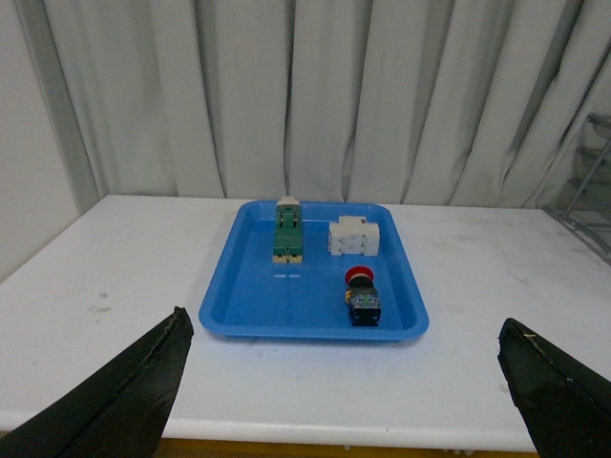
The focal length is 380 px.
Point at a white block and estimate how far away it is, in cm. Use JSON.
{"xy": [353, 238], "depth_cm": 58.3}
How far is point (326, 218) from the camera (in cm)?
69.0
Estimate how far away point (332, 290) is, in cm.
52.0
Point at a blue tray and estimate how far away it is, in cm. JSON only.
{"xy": [249, 287], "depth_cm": 52.2}
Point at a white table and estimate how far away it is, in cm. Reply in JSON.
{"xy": [115, 287], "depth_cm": 52.0}
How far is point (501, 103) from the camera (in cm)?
61.7
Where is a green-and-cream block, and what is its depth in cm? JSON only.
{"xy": [287, 234], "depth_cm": 58.9}
